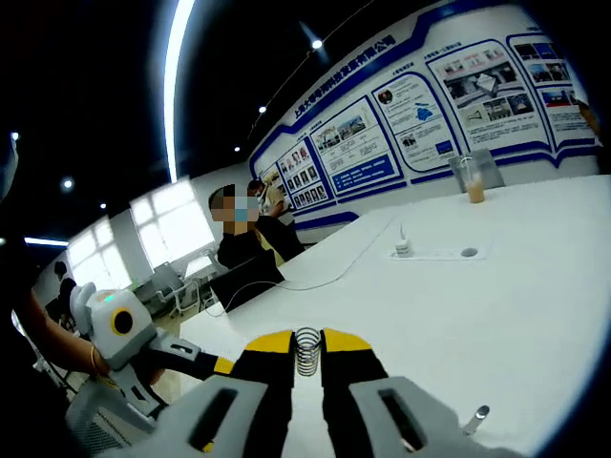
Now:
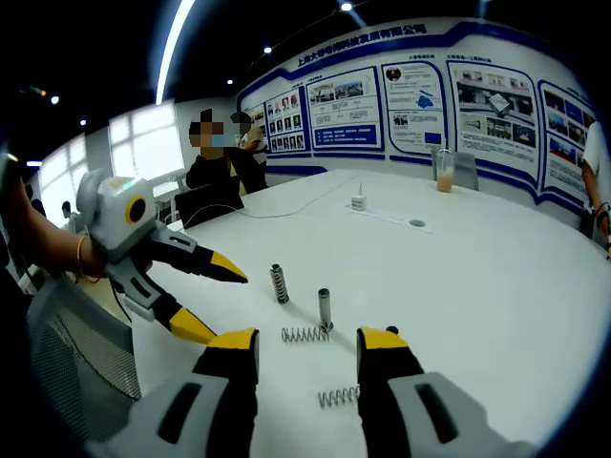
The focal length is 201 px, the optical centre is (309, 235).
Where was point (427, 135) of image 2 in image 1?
[438, 146]
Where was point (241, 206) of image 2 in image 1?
[281, 279]
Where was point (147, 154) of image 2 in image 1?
[175, 231]
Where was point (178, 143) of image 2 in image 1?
[203, 216]
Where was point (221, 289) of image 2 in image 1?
hidden
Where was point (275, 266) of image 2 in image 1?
hidden
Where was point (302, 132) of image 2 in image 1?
[320, 182]
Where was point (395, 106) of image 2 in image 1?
[399, 128]
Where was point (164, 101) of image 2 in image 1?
[179, 178]
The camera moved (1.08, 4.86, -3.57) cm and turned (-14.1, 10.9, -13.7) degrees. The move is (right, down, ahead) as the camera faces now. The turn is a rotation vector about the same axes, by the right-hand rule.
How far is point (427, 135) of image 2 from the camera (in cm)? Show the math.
In image 1: (438, 146)
Lens distortion: too large to triangulate
Estimated depth ~ 161.4 cm
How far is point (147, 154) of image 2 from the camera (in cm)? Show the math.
In image 1: (175, 231)
Lens distortion: too large to triangulate
Estimated depth ~ 302.5 cm
